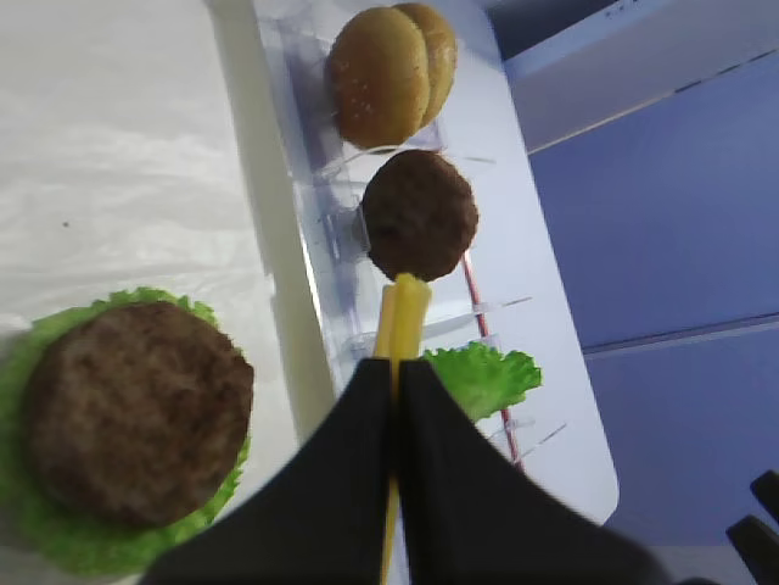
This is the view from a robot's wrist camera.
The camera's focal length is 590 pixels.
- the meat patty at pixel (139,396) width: 8.8 cm.
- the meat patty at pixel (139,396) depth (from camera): 24.1 cm.
